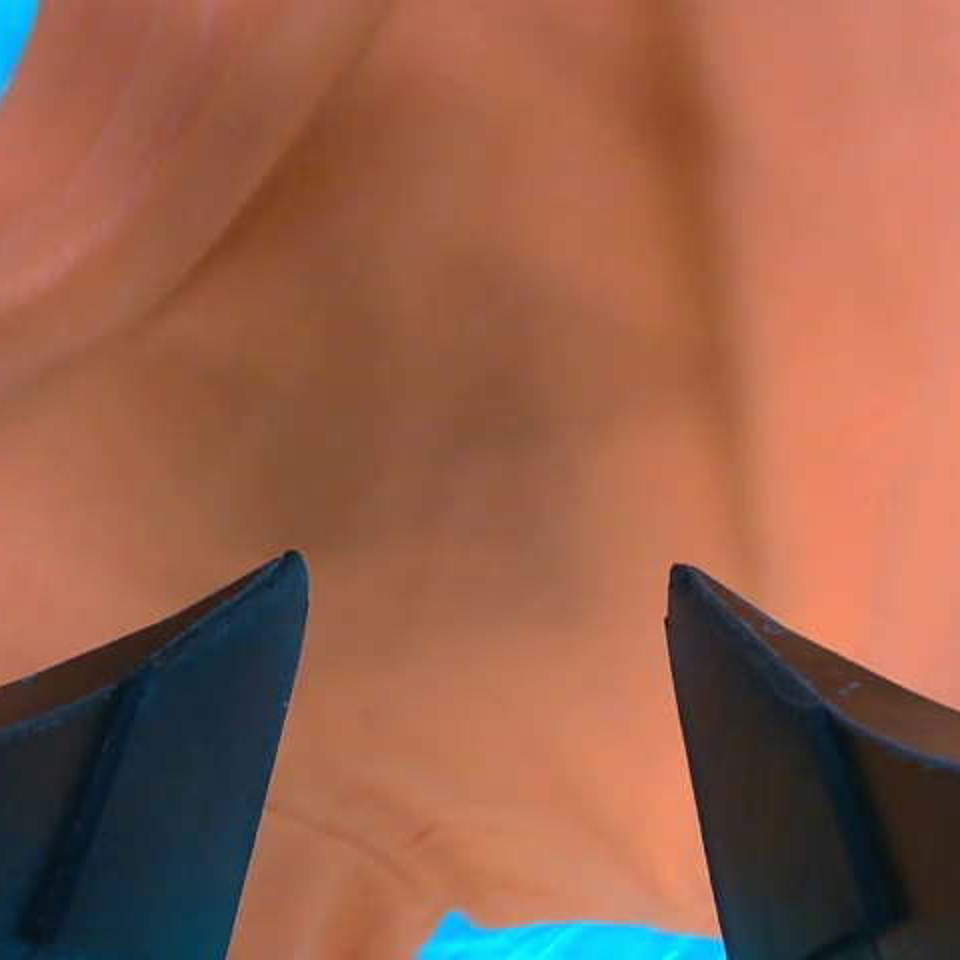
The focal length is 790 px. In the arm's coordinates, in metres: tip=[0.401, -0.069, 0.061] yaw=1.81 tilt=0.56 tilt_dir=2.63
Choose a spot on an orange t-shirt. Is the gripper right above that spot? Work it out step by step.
Orange t-shirt: pixel (503, 309)
Spot straight below the gripper: (415, 475)
Offset right in the image ~ 0.022 m
Offset up in the image ~ 0.039 m
Image right, in the arm's axes = (cos(yaw), sin(yaw)) = (cos(1.81), sin(1.81)) = (-0.237, 0.972)
Image up, in the arm's axes = (-sin(yaw), cos(yaw)) = (-0.972, -0.237)
Move = offset right * image right + offset up * image up = 0.022 * (-0.237, 0.972) + 0.039 * (-0.972, -0.237) = (-0.043, 0.012) m
Target = tip + move = (0.401, -0.069) + (-0.043, 0.012) = (0.358, -0.057) m
Distance to move = sqrt((-0.043)**2 + 0.012**2) = 0.045 m
Lined up (within 0.02 m)? 0.045 >= 0.02, so no
